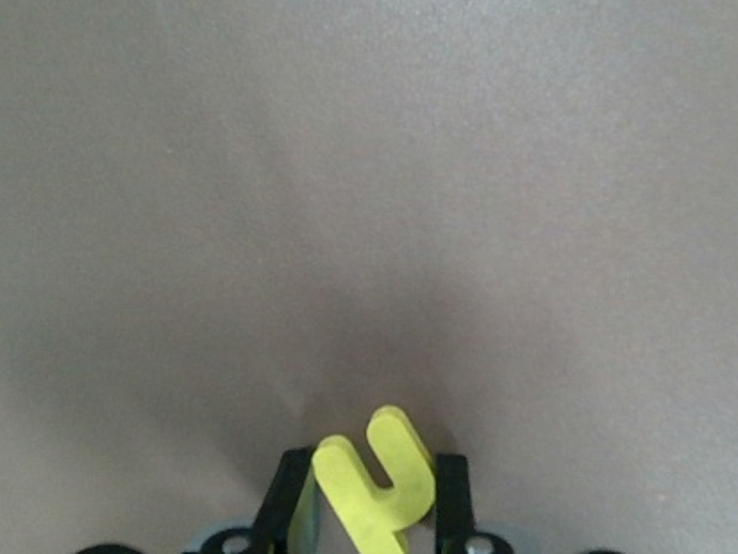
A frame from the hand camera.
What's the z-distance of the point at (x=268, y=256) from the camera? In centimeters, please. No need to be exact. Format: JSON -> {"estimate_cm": 16}
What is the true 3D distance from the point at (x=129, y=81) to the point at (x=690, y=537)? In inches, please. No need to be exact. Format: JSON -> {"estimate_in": 7}
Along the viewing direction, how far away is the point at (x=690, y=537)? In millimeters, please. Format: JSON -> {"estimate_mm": 158}
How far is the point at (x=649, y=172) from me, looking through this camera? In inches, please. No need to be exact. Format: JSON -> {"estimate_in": 6}
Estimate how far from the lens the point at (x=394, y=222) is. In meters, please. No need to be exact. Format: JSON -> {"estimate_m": 0.16}
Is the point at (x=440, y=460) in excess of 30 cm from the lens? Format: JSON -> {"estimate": false}
